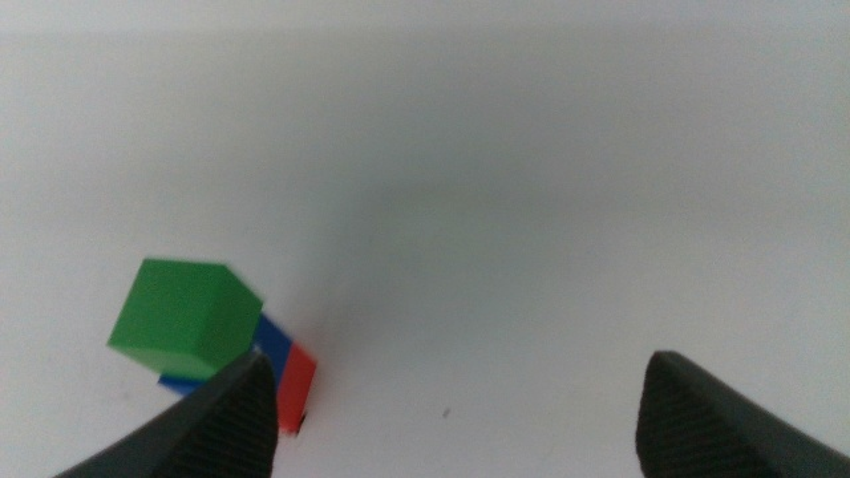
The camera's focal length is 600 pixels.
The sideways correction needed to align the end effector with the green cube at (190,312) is 5 inches to the left.
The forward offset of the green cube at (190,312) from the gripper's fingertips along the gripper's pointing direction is 6 inches.
